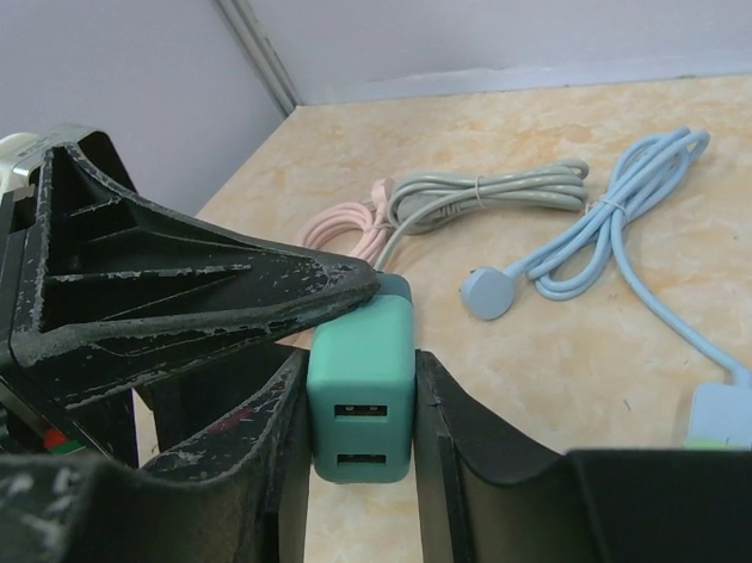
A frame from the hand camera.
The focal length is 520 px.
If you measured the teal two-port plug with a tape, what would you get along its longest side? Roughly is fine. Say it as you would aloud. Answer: four centimetres
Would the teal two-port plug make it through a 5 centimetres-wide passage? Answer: yes
